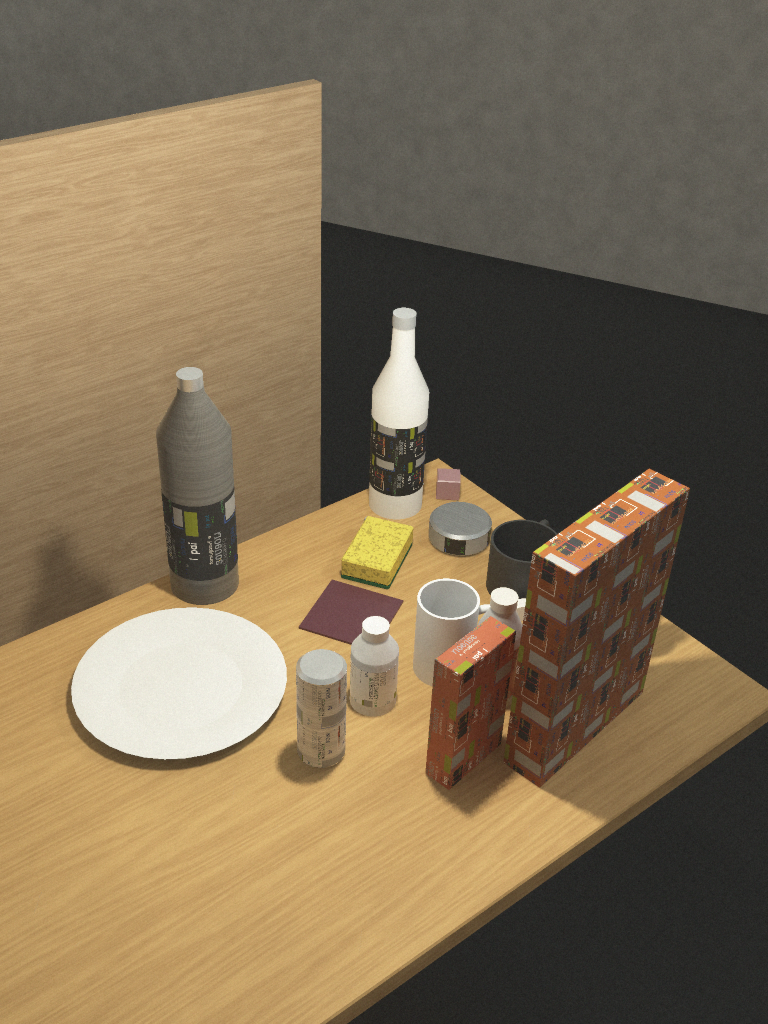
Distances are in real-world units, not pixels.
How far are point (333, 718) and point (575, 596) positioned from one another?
0.30 meters

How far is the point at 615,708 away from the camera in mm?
1339

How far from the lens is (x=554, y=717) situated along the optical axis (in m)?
1.21

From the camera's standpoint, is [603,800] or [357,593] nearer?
[603,800]

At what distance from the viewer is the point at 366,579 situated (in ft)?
5.00

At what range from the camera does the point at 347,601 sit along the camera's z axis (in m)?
1.50

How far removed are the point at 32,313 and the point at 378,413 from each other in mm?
487

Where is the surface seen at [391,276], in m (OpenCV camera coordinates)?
(0.027, -0.854, 4.258)

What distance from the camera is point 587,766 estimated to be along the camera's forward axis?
4.248 feet

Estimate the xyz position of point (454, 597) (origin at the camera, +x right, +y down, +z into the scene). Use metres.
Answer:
(0.083, 0.101, 1.388)

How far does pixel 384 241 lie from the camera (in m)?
4.50

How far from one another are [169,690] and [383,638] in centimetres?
26.6

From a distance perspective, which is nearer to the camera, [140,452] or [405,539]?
[405,539]

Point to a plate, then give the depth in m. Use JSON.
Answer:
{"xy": [179, 683], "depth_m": 1.370}

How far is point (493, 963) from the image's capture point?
205.6 centimetres

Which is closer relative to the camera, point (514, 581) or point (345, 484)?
point (514, 581)

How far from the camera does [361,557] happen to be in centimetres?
152.4

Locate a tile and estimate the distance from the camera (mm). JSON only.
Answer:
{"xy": [347, 611], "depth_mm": 1482}

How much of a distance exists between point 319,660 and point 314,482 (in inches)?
35.67
